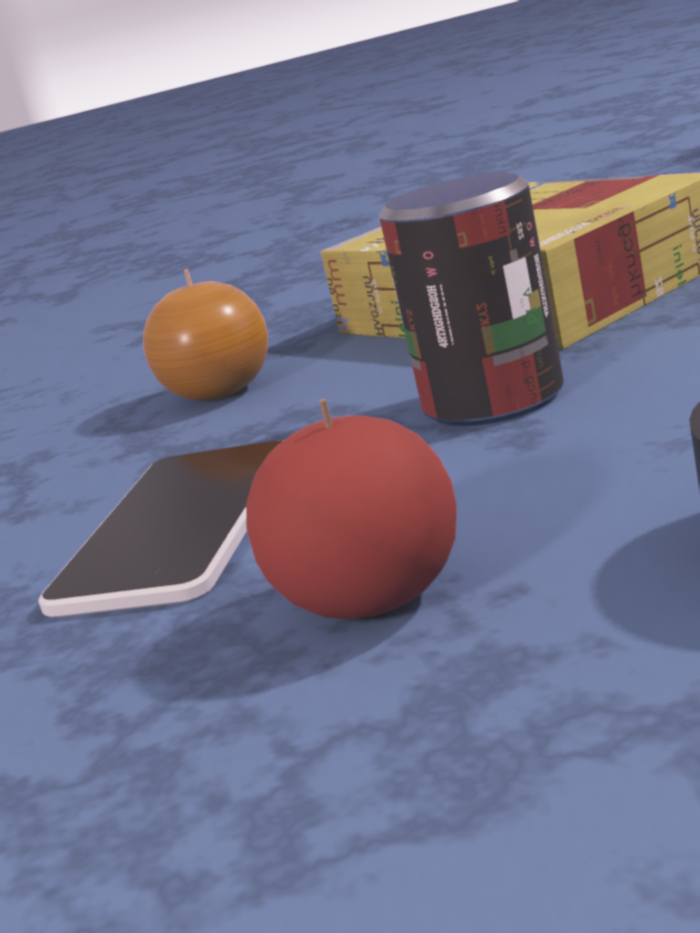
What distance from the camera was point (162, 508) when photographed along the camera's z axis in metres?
0.60

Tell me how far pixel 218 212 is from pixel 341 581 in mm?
1141

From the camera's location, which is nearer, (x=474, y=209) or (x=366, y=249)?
(x=474, y=209)

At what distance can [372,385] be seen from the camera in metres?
0.73

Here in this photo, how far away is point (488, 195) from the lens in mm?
589

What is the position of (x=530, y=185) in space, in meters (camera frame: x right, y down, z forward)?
(0.125, -0.194, 0.881)

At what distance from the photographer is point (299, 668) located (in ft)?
1.45

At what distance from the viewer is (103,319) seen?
108.1cm

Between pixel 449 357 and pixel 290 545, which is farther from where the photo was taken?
pixel 449 357

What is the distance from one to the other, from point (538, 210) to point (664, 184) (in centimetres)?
7.8

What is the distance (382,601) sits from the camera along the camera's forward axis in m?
0.44

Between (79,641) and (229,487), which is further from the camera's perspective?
(229,487)

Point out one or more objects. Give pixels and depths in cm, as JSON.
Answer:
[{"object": "phone", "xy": [162, 536], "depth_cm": 56.5}]

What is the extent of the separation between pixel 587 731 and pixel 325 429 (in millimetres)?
144

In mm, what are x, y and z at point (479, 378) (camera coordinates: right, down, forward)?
(63, -42, 614)

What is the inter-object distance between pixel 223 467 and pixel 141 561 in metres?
0.10

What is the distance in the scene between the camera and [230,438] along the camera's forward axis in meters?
0.70

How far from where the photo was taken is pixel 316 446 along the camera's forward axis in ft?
1.45
